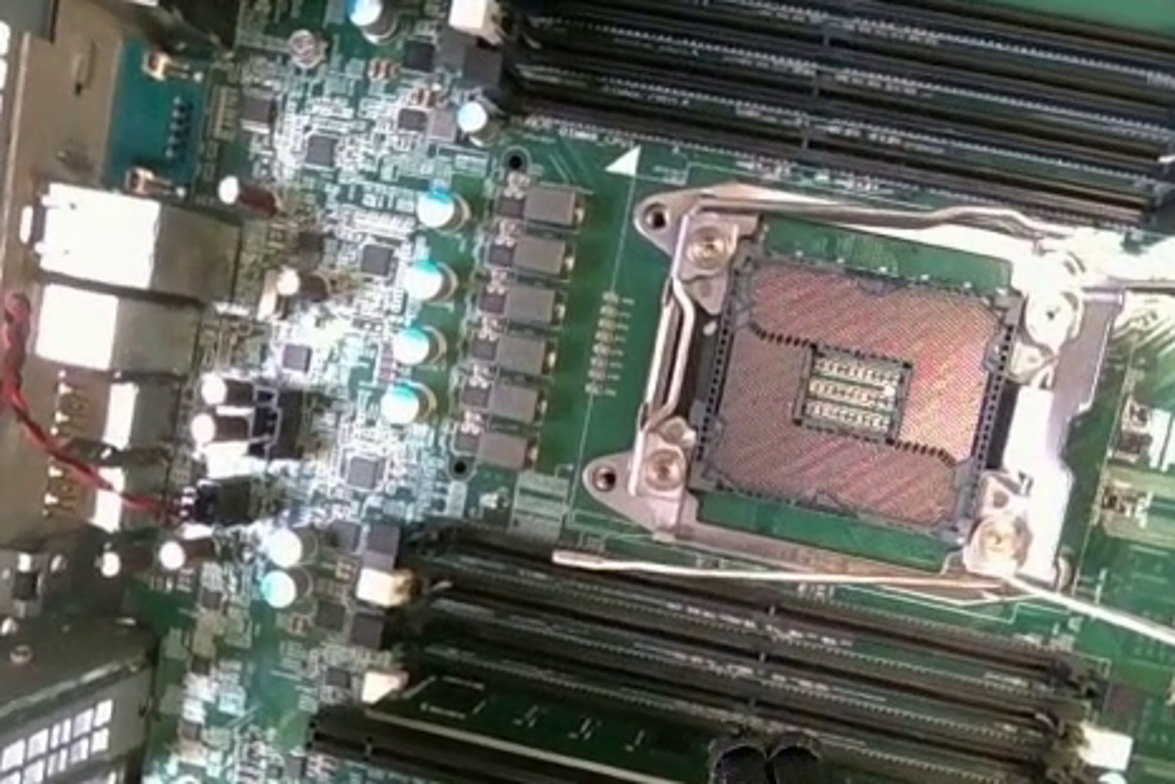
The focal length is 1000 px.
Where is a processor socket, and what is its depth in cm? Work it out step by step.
Position in the image: (858, 379)
Opposite edges: (703, 363), (995, 421)
Span in pixels = √((995 - 703)² + (421 - 363)²) = 298 px
Physical span ≈ 6.1 cm
Depth = focal length × physical span / span in pixels = 1000 × 6.1 / 298 = 20.5 cm
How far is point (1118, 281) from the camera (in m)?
0.192
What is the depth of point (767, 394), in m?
0.207
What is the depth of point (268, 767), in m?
0.228
